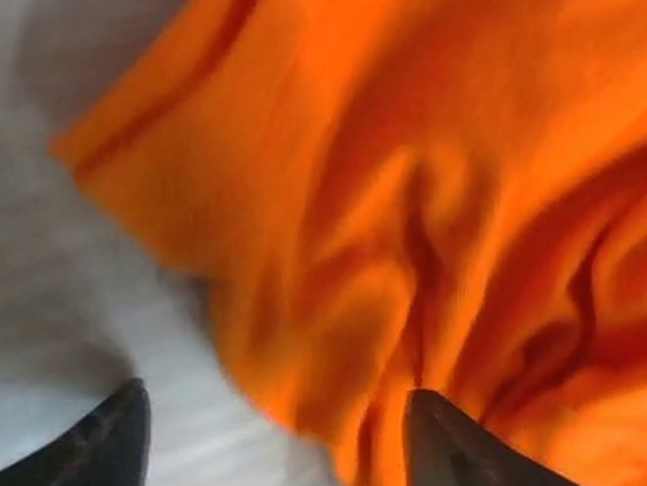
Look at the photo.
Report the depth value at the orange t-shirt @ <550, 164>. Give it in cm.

13.3 centimetres

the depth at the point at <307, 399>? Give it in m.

0.152 metres

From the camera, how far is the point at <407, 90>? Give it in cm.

12.7 centimetres

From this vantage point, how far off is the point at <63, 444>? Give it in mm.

108 millimetres

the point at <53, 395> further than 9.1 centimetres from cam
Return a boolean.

true

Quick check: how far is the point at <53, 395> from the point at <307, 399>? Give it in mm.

49 millimetres

